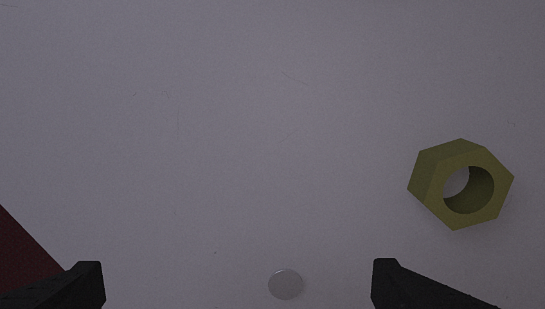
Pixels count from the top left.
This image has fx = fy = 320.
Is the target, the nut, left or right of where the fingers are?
Right
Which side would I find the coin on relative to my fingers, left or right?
Right
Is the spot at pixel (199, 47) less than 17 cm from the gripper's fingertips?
Yes
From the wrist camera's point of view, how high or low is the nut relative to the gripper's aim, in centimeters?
0.8 cm up
